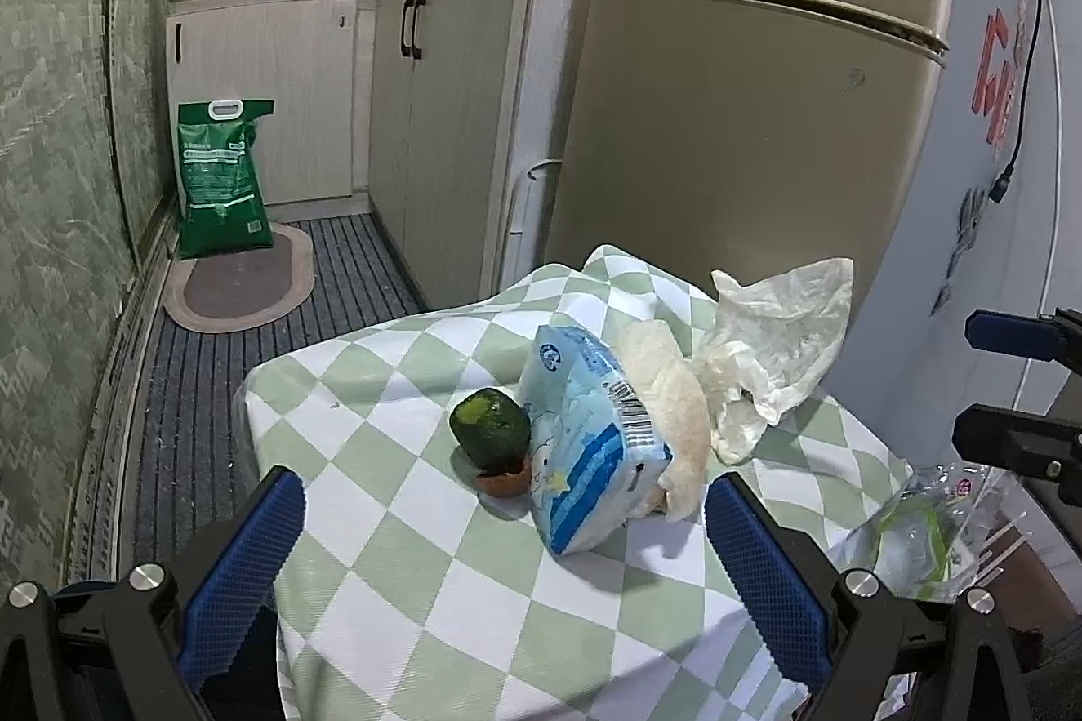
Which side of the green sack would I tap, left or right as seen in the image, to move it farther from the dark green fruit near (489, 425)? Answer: right
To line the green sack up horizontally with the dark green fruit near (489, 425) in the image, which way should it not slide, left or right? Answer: left
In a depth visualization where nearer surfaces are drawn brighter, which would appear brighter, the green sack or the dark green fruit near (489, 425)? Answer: the dark green fruit
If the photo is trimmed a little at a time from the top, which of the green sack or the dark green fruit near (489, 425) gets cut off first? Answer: the green sack
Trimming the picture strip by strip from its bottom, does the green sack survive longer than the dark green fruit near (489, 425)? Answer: yes
